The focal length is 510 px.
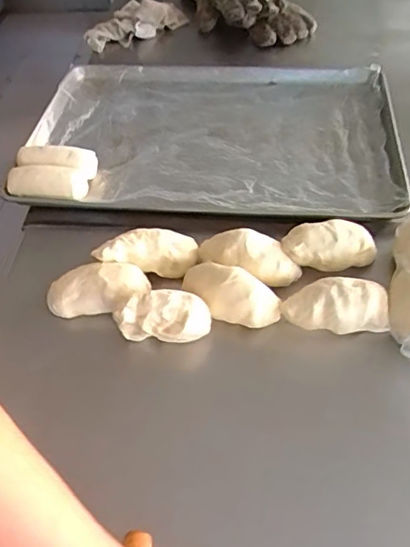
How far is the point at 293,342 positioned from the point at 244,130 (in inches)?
16.39

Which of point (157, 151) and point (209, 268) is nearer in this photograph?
point (209, 268)

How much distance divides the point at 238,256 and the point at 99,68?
0.598 metres

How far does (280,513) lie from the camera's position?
547 millimetres

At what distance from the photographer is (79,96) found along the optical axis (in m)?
0.948

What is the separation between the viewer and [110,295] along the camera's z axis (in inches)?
23.58

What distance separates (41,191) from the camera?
0.743 m

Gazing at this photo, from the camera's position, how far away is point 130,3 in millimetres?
1149

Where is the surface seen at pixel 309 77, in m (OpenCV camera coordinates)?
(0.199, -0.373, 0.955)

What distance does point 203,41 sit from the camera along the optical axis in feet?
3.912

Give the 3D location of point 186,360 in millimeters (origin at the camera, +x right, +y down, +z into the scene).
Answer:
(-22, 103, 608)

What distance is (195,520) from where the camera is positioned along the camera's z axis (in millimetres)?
559

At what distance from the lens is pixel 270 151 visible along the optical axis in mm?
835

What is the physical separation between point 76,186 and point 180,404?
1.179ft

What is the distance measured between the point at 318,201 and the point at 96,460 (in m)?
0.464

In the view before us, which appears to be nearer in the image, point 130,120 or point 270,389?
point 270,389

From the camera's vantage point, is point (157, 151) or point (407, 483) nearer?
point (407, 483)

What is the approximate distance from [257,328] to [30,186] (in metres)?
0.402

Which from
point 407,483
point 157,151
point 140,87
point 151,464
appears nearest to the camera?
point 407,483

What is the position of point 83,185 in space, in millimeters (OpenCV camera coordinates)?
(-186, -135, 767)

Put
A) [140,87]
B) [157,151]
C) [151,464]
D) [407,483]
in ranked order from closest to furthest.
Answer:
[407,483] < [151,464] < [157,151] < [140,87]

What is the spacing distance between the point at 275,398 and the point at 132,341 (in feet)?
0.596

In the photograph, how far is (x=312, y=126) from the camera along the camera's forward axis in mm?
869
